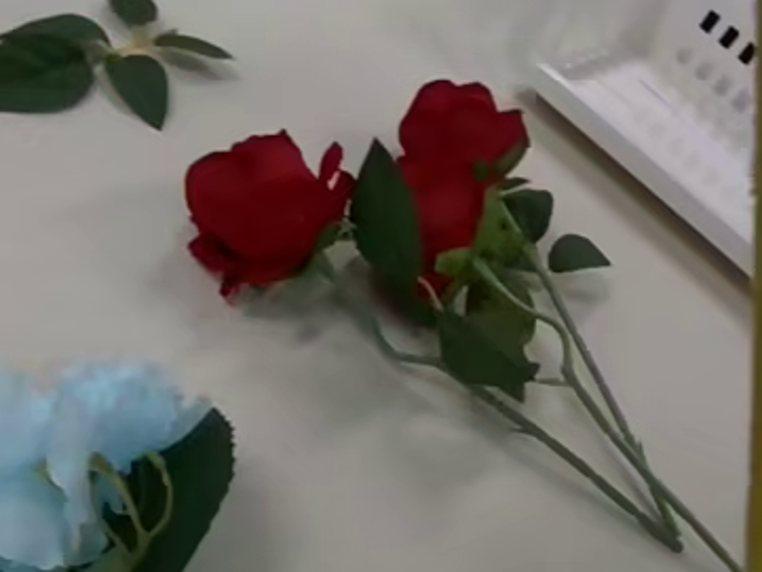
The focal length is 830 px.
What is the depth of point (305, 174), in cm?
40.2
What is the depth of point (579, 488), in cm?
44.4
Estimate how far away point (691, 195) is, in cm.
62.9
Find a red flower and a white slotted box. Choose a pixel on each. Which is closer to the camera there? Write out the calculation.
Red flower: at (260, 207), depth ≈ 38.5 cm
White slotted box: at (655, 51), depth ≈ 84.6 cm
Comparison: 38.5 < 84.6
Closer: red flower
